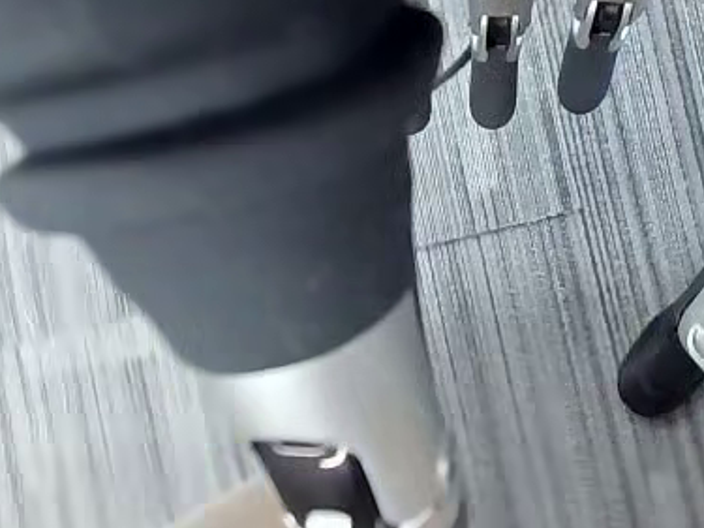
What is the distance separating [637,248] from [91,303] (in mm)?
764

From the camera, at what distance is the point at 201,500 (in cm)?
82.6

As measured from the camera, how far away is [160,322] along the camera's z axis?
0.07 m

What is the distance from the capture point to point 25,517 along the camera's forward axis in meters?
0.99

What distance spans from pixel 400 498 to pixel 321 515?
0.037 ft

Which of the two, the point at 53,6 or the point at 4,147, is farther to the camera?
the point at 4,147

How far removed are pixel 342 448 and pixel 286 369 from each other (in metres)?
0.02

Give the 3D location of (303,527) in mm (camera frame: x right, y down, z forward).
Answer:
(-7, 38, 85)

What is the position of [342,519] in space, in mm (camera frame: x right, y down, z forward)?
(-1, 36, 82)

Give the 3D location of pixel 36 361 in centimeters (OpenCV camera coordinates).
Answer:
(-48.2, 15.1, 96.4)

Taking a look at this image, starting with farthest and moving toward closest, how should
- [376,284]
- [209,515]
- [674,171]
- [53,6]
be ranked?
1. [674,171]
2. [209,515]
3. [376,284]
4. [53,6]

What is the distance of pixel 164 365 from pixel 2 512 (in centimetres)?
42.9

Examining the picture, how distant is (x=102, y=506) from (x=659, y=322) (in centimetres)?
82.8

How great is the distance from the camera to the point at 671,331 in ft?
1.58

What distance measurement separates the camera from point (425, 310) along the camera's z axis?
2.176 ft

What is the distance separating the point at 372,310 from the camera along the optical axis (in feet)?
0.21

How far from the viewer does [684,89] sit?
51.8 cm

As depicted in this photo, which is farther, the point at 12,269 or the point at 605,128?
the point at 12,269

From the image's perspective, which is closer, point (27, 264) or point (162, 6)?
point (162, 6)

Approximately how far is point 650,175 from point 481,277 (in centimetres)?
20.5

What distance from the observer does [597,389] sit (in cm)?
56.7

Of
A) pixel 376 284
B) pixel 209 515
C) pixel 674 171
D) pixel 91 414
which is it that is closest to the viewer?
pixel 376 284

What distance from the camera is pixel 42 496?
0.97m
